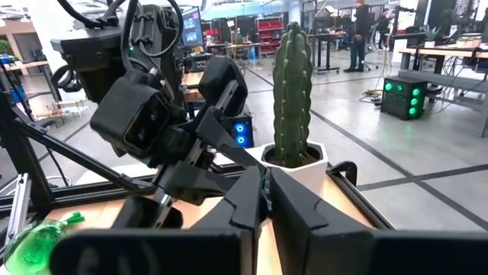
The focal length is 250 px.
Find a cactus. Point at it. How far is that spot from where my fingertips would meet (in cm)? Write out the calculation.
Where the fingertips would meet: at (266, 179), depth: about 10.9 cm
Cactus: at (292, 71), depth: about 40.2 cm
Ahead = object depth - fingertip depth = 40.2 - 10.9 = 29.3 cm
Right of the fingertips: about 7.0 cm
Down from the fingertips: about -12.5 cm
Straight-line distance = sqrt(ahead^2 + right^2 + down^2) = sqrt(29.3^2 + 7.0^2 + (-12.5)^2) = 32.6 cm
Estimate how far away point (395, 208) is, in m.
1.75
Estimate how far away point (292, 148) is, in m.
0.46
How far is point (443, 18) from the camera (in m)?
3.16
